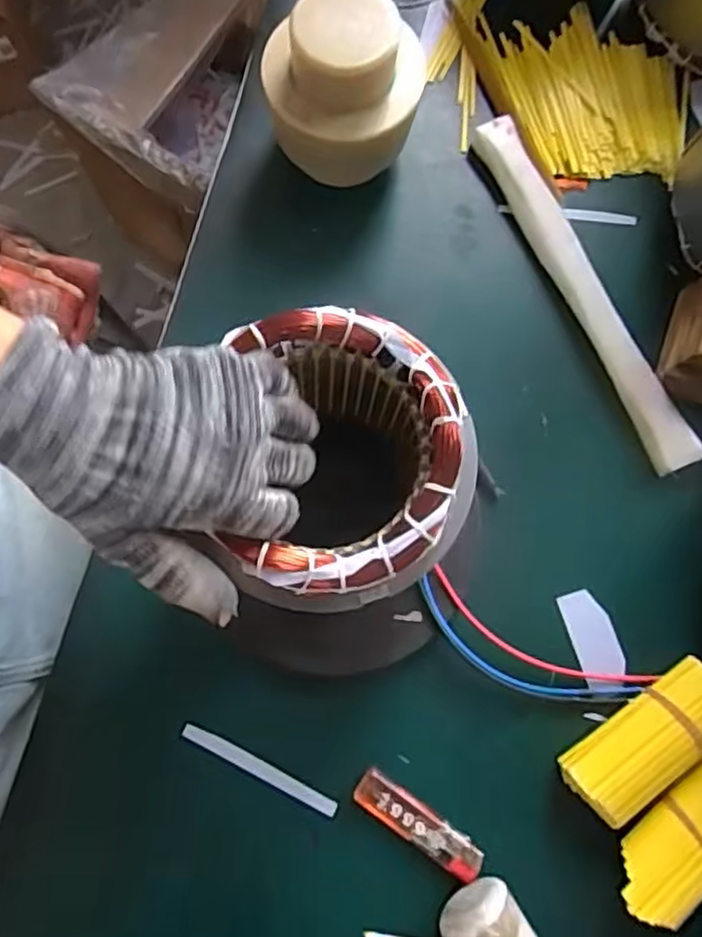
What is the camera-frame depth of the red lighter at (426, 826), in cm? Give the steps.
Edges: (358, 781), (480, 872)
Physical size parallel to the image plane ≈ 9.5 cm
Apparent size = sqrt((480 - 358)^2 + (872 - 781)^2) = 152 px
Focal length ≈ 680 px
Depth = focal length * physical size / apparent size = 680 * 9.5 / 152 = 42.5 cm
